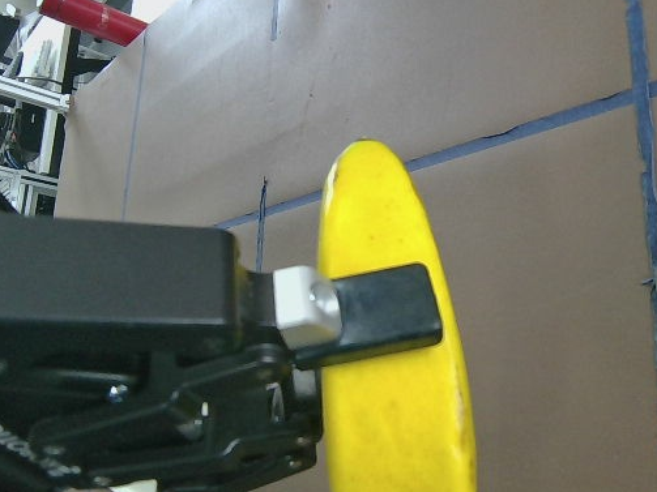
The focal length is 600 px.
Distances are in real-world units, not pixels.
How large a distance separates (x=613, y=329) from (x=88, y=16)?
1184 millimetres

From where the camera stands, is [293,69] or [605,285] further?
[293,69]

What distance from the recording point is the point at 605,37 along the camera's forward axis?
1.201ft

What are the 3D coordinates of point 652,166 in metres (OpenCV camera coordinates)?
(0.182, -0.045, 0.331)

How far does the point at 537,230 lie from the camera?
0.38 meters

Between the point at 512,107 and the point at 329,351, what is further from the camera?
the point at 512,107

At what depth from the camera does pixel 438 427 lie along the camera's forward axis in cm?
12.2

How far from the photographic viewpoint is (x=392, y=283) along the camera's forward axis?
0.443 feet

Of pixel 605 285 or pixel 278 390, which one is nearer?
pixel 278 390

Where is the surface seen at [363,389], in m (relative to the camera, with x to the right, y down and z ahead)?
(0.008, 0.031, 0.130)

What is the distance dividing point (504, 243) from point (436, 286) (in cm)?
28.0

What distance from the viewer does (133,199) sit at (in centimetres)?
93.8

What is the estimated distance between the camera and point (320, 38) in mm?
613

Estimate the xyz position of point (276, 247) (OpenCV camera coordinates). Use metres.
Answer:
(-0.053, 0.001, 0.613)

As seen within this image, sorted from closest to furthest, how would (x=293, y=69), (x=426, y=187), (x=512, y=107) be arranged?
(x=512, y=107) < (x=426, y=187) < (x=293, y=69)

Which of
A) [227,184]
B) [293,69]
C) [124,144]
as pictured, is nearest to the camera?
[293,69]

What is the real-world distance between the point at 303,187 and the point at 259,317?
18.31 inches

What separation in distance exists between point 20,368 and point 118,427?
0.03 m

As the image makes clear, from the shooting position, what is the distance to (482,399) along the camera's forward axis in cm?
39.3

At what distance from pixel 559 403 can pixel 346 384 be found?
0.26 meters

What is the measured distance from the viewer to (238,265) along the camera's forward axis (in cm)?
13.6

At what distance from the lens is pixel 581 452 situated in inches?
13.27

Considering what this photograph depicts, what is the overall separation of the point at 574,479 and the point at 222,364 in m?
0.28
